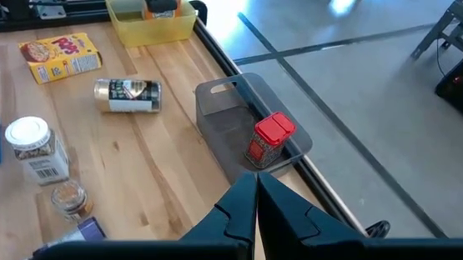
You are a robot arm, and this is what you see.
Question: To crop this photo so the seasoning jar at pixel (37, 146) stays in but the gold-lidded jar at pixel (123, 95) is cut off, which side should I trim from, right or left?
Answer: Right

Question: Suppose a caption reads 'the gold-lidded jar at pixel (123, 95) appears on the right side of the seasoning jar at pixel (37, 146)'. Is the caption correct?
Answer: Yes

